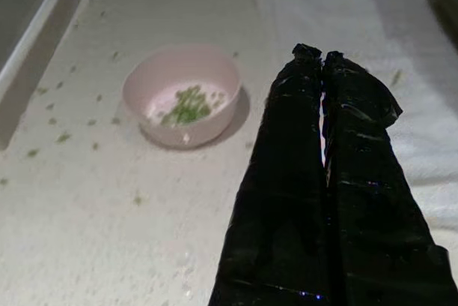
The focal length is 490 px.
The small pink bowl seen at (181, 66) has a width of 0.119 m.
